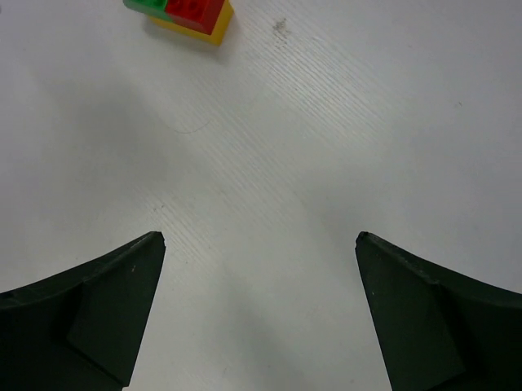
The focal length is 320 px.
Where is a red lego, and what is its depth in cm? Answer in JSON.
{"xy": [196, 15], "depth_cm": 22.5}
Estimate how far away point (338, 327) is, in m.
0.237
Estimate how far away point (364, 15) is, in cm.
23.4
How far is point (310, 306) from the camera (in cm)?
24.2
